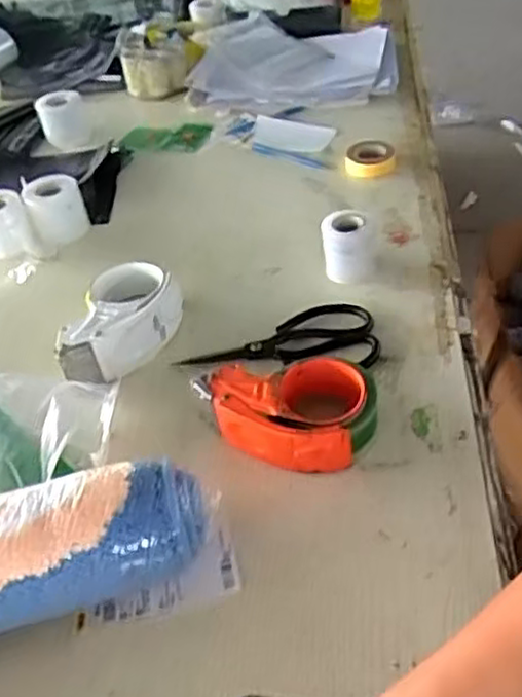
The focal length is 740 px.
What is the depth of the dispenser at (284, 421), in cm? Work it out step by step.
Endpoints: (199, 395), (373, 379)
Actual size ≈ 15.9 cm
Apparent size = √((373 - 199)² + (395 - 379)²) = 175 px
Depth = focal length · actual size / apparent size = 740 · 15.9 / 175 = 67.2 cm
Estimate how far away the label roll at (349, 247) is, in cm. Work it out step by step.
Endpoints: (346, 209), (346, 284)
Actual size ≈ 8.7 cm
Apparent size = 284 - 209 = 75 px
Depth = focal length · actual size / apparent size = 740 · 8.7 / 75 = 85.8 cm
